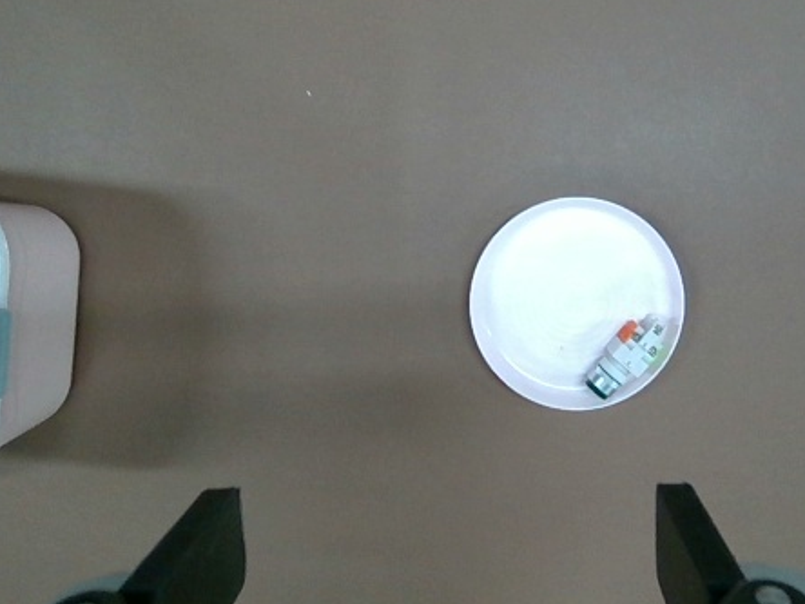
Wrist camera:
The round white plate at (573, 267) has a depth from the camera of 24.2 in.
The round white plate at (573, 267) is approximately 7.3 in in width.
